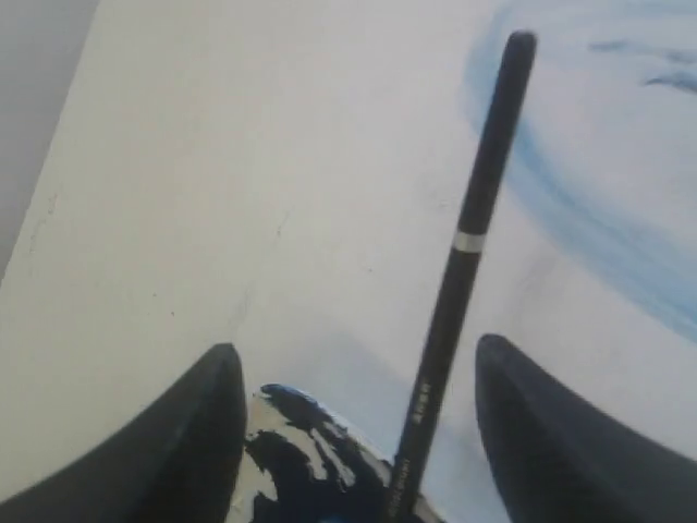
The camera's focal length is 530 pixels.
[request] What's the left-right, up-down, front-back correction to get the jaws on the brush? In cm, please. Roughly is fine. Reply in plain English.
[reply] Your fingertips get to the brush if you move the hand 5 cm to the right, 0 cm up and 8 cm forward.
